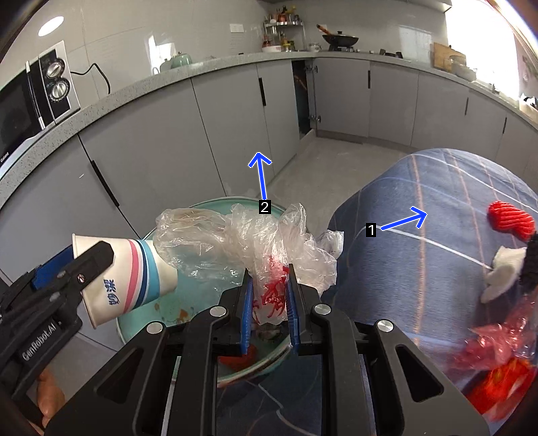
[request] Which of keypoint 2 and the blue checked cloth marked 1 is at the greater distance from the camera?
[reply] keypoint 2
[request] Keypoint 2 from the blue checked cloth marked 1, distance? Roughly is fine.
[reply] ~90 cm
